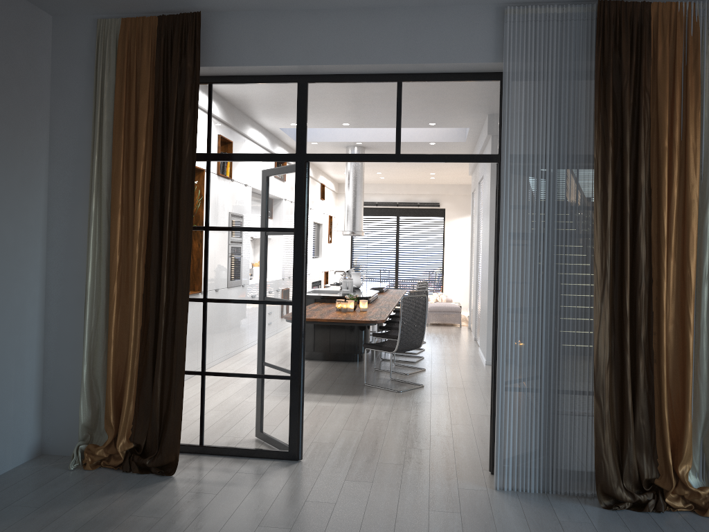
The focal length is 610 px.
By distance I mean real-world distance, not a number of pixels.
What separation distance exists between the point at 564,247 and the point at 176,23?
2.93 m

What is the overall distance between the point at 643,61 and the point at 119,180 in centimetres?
343

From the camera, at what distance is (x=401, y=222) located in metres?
17.1

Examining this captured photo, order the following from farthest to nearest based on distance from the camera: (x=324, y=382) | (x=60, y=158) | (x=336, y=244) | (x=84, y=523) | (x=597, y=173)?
(x=336, y=244)
(x=324, y=382)
(x=60, y=158)
(x=597, y=173)
(x=84, y=523)

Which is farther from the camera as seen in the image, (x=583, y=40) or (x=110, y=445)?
(x=110, y=445)

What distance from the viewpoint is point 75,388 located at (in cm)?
428

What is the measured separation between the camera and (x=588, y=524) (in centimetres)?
339

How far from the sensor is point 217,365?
4.38 m

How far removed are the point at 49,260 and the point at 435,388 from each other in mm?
4130

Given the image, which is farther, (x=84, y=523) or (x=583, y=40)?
(x=583, y=40)

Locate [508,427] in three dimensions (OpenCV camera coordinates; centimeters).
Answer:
(97, 111, 386)

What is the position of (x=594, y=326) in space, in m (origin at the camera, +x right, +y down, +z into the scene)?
(1.42, 0.45, 3.63)

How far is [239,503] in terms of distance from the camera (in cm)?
355

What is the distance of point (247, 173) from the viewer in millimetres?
4358

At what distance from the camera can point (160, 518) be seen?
3330mm

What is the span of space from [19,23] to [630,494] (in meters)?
4.79

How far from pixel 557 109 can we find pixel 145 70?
2719 millimetres

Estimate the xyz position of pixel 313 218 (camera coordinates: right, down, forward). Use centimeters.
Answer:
(-91, -71, 1387)

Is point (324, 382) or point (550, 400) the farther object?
point (324, 382)

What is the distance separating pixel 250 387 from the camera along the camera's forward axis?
4.34 meters

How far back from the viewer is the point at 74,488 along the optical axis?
12.2 ft

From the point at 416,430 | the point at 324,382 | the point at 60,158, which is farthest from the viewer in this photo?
the point at 324,382

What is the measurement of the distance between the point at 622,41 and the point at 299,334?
2791 mm
